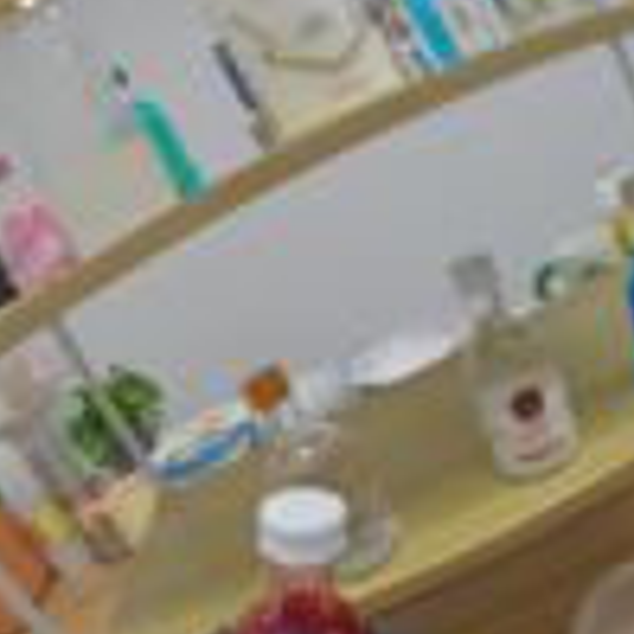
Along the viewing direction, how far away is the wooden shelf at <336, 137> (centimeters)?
approximately 16.9 centimeters
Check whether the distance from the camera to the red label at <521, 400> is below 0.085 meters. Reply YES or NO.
NO
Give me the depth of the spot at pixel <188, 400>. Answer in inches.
approximately 82.8 inches
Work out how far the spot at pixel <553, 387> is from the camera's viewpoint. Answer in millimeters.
approximately 216 millimeters
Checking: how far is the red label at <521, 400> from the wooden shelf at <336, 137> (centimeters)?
approximately 12.4 centimeters
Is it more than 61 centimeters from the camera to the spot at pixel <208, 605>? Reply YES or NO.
NO
